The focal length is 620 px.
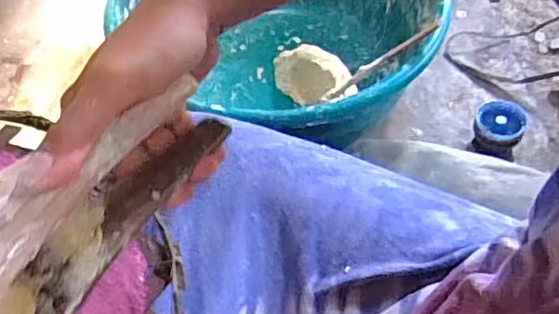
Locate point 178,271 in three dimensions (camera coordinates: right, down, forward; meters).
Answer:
(-0.073, 0.083, 0.447)

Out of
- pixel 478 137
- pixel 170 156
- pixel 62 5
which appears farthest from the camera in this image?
pixel 62 5

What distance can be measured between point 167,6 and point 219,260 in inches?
11.49

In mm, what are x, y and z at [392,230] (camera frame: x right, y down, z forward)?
(97, 64, 539)

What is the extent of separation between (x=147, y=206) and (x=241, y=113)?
33.0cm

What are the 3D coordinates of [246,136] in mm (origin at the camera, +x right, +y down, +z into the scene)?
(-32, -21, 608)

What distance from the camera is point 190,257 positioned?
541 mm

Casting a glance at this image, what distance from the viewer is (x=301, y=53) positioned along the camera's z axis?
0.854 m

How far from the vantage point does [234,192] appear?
22.33 inches

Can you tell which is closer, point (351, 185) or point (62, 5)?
point (351, 185)

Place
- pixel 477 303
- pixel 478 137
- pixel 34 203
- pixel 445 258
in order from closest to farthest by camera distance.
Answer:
pixel 34 203, pixel 477 303, pixel 445 258, pixel 478 137

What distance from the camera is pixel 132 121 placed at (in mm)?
293

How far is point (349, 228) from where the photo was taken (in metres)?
0.543

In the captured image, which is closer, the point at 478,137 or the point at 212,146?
the point at 212,146

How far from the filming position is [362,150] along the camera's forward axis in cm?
74.8

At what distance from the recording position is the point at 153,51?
0.948 ft

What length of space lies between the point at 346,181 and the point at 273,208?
0.072 metres

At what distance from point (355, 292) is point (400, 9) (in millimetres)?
508

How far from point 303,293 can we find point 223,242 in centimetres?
8.3

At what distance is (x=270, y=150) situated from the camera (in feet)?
1.951

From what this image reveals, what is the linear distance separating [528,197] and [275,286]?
0.309 meters

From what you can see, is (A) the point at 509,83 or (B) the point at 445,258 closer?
(B) the point at 445,258

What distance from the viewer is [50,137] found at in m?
0.270
